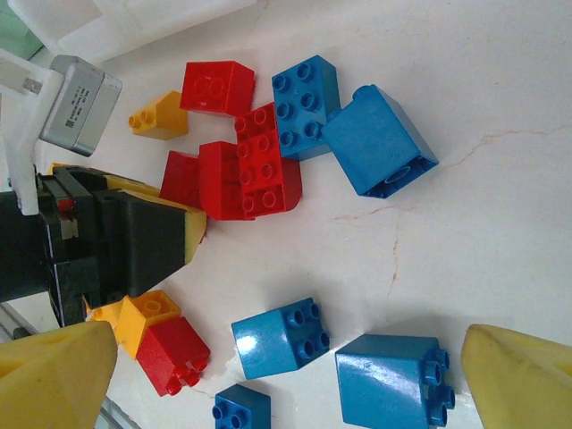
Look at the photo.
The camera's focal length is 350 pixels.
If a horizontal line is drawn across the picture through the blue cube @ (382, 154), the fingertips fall below it.
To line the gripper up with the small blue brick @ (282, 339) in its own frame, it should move 0.3 cm left and 6.4 cm down.
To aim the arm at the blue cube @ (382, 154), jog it 3.9 cm right and 2.9 cm up.
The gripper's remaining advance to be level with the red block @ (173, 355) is 10.1 cm.
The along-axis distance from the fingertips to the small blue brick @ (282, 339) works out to 6.2 cm.
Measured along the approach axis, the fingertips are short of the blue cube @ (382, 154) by 7.5 cm.
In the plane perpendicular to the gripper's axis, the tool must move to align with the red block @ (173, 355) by 7.8 cm left and 12.2 cm down.
